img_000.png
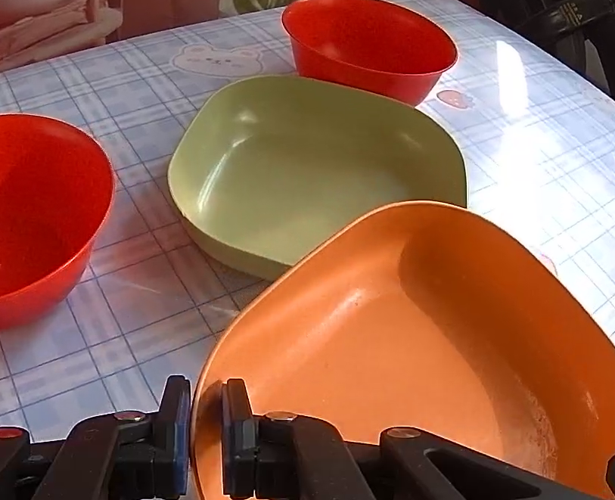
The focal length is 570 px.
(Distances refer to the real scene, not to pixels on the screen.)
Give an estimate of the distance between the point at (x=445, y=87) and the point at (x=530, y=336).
Close to 27.0 cm.
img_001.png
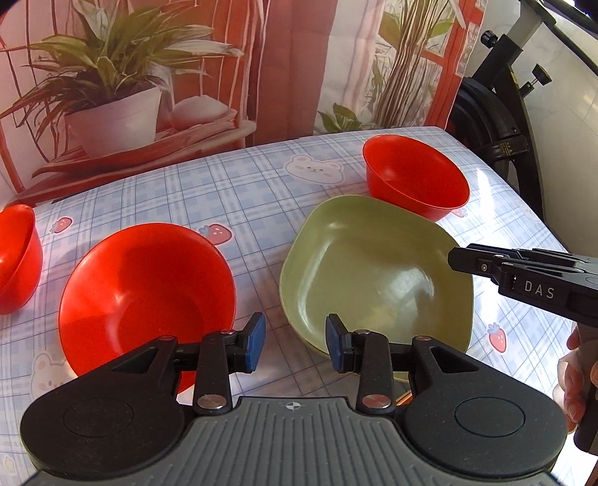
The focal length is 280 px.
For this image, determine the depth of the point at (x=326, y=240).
The camera is 22.6 cm from the point at (x=326, y=240).
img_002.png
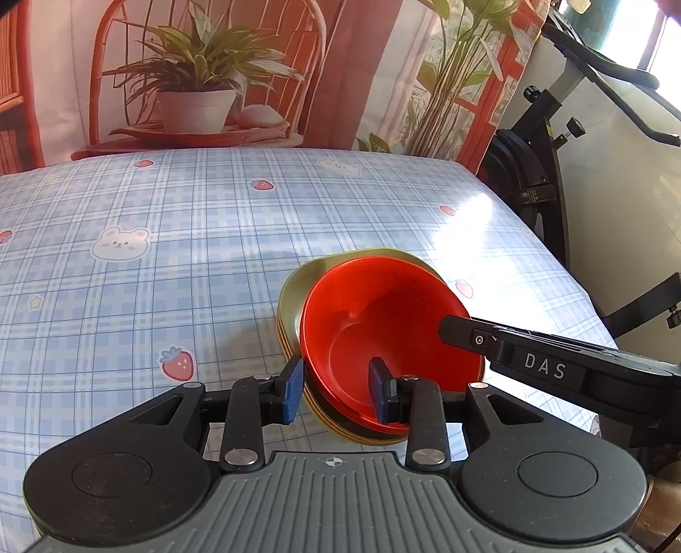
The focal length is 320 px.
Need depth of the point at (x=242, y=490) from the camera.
The depth is 4.9 cm.
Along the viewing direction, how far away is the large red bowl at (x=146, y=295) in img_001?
18.6 cm or so.
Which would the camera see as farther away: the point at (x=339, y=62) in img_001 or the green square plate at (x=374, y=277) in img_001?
The more distant is the point at (x=339, y=62) in img_001.
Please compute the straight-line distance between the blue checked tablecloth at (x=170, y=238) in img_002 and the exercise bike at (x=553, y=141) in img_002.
About 90.3 cm.
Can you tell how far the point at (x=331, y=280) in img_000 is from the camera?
Somewhere near 19.0 cm.
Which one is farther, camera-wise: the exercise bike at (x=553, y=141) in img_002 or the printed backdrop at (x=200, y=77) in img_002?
Looks like the exercise bike.
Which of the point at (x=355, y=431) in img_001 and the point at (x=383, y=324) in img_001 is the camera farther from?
Probably the point at (x=383, y=324) in img_001.
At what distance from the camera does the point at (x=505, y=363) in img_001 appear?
18.5 cm, roughly.
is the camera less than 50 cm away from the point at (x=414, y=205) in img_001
yes
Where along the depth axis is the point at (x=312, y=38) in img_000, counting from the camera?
Close to 38.2 cm.
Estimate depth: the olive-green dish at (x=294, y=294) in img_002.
Roughly 21.8 cm.
